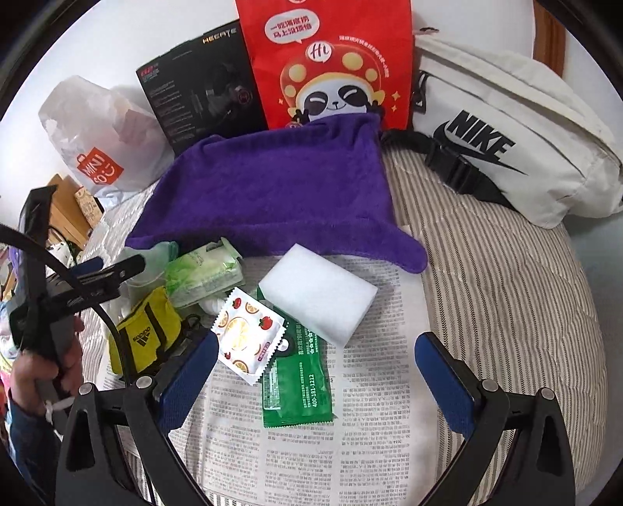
**Determine the physical width of the white sponge. In centimeters, please. Digits only.**
5

**How far away from the viewer does the purple towel sit in centimeters? Digits only.**
29

**What's the 3D distance the purple towel at (312,185) to the green wipes packet at (295,385) in centimeters? Digits only.**
23

